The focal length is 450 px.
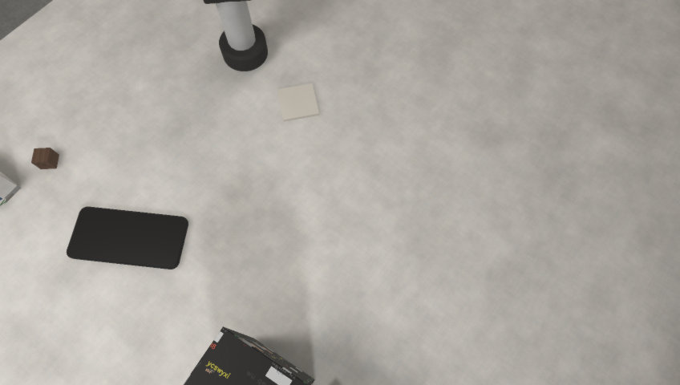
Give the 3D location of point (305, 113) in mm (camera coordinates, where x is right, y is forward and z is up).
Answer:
(-51, 675, 119)

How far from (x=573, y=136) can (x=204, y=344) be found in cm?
59.5

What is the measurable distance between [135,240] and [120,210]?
0.164 ft

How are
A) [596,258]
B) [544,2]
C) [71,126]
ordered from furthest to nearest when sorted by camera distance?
[544,2] > [71,126] > [596,258]

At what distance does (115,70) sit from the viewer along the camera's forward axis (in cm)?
70.5

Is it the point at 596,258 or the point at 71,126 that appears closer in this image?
the point at 596,258

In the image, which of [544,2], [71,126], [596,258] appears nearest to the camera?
[596,258]

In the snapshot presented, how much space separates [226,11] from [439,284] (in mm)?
461

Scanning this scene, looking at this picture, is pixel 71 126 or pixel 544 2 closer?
pixel 71 126

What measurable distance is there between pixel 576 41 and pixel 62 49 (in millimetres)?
831

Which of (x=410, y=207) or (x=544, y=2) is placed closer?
(x=410, y=207)

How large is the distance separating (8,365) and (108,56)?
1.507ft

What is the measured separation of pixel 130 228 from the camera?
60.4cm

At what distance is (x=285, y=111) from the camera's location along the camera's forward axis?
0.676m

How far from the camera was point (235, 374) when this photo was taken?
391mm

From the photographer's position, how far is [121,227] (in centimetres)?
60.4

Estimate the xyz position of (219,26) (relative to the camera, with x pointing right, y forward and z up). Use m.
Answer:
(-0.198, 0.739, 0.273)

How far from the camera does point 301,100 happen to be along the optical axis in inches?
26.91

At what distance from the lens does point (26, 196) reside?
0.627 m

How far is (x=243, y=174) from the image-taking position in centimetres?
64.4

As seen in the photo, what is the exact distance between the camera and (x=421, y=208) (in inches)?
24.73

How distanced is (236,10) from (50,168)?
1.146 ft

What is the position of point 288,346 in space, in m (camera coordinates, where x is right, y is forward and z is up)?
(-0.064, 0.560, -0.192)
